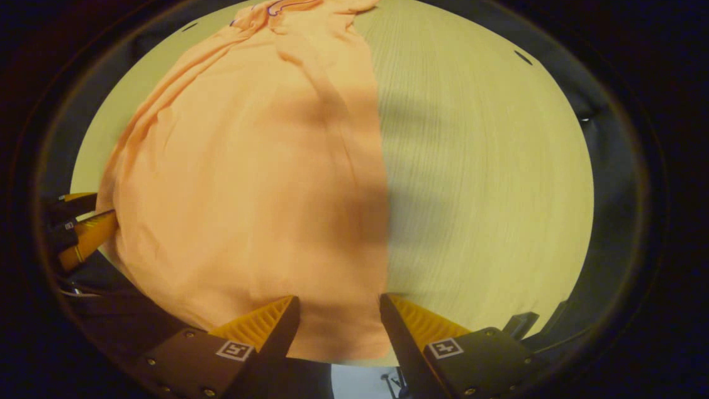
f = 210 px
- Under 5 centimetres from the camera, the spot at pixel (314, 84)?
- No
- Please tell me the depth of the spot at pixel (462, 272) as seen from the camera. Answer in cm. Tell me briefly.
- The estimated depth of the spot at pixel (462, 272) from the camera is 12.3 centimetres.
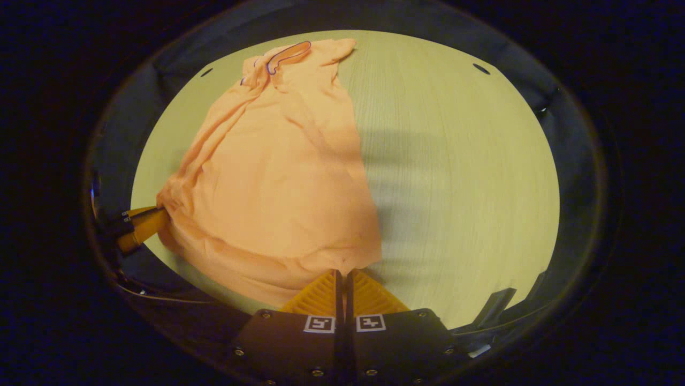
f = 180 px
- Under 30 centimetres from the camera, the spot at pixel (298, 108)?
- Yes
- Please tell me the depth of the spot at pixel (483, 206) as seen from the camera. Answer in cm. Tell me briefly.
- The estimated depth of the spot at pixel (483, 206) from the camera is 14.2 centimetres.
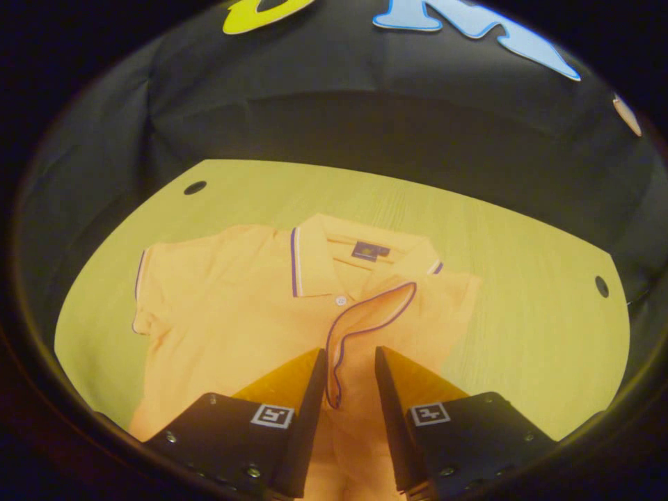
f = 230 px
- Under 27 centimetres from the camera, the spot at pixel (502, 325)?
- Yes
- Please tell me the depth of the spot at pixel (341, 376) as seen from the camera. Answer in cm. Tell me briefly.
- The estimated depth of the spot at pixel (341, 376) from the camera is 15.0 centimetres.
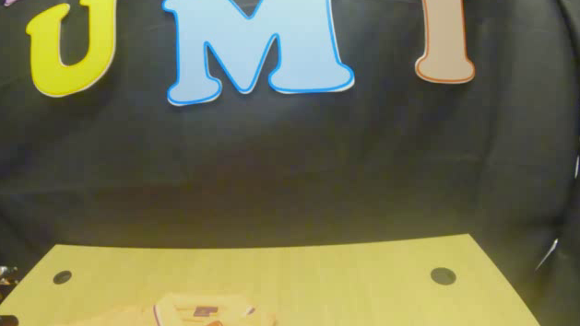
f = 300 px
- Under 20 centimetres from the camera, the spot at pixel (265, 30)?
- No
- Please tell me the depth of the spot at pixel (170, 188) as seen from the camera. Answer in cm. Tell me briefly.
- The estimated depth of the spot at pixel (170, 188) from the camera is 60.7 centimetres.
